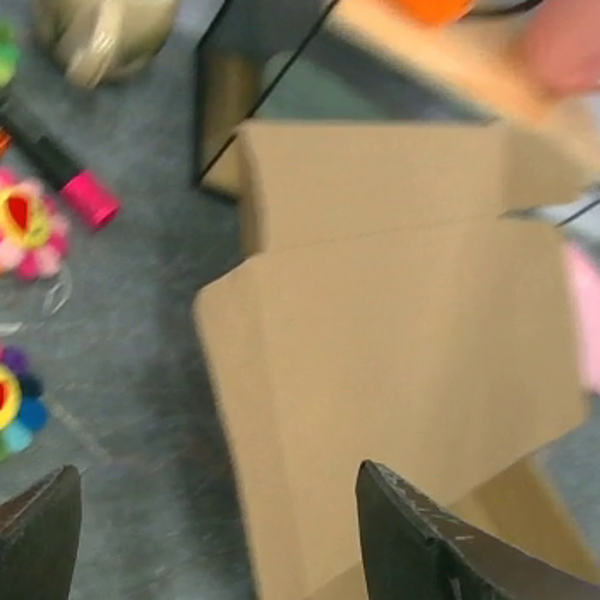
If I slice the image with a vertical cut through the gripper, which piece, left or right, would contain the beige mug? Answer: left
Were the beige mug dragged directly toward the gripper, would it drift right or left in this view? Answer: right
